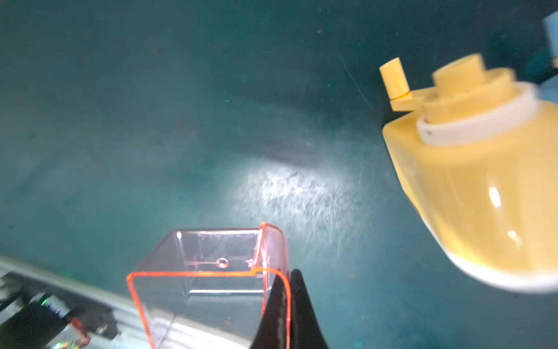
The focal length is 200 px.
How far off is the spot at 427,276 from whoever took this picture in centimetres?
17.8

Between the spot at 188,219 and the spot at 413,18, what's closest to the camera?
spot at 413,18

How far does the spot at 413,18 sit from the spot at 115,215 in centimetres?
33.0

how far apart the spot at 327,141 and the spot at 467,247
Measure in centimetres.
9.9

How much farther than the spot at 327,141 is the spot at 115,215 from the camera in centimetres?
7.6

